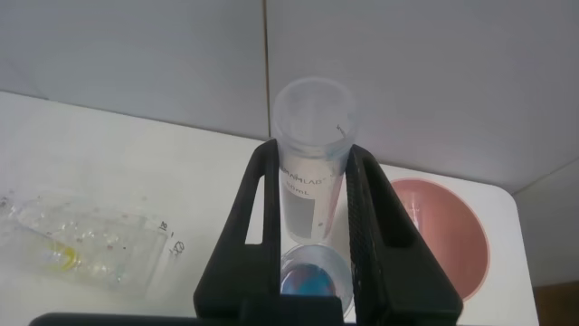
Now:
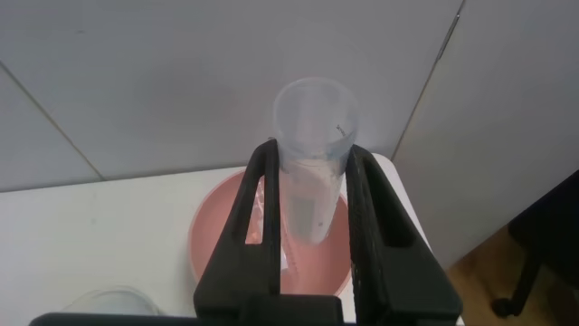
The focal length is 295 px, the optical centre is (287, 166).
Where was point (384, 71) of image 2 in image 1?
[559, 133]
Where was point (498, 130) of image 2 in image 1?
out of view
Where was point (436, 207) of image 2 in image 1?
[526, 243]
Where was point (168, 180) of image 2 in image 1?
hidden
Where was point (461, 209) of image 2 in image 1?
[550, 252]
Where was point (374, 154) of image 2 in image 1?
[502, 188]
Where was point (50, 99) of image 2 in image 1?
[280, 83]
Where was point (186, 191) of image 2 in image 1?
hidden
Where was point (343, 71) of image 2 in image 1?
[521, 124]
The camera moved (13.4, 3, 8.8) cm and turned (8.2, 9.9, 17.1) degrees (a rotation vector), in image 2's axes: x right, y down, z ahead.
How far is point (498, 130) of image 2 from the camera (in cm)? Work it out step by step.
Same point in image 1: out of view, so can't triangulate
Depth by eye ~ 40.8 cm
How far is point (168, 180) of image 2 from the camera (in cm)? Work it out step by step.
Same point in image 1: hidden, so can't triangulate
Depth by eye ~ 38.0 cm
